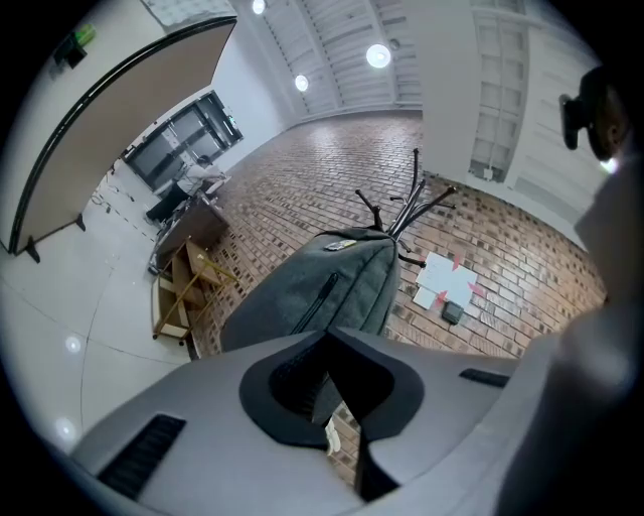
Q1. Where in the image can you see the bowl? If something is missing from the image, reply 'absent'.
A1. absent

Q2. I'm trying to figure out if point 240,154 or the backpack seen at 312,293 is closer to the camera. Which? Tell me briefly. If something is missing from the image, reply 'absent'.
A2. The backpack seen at 312,293.

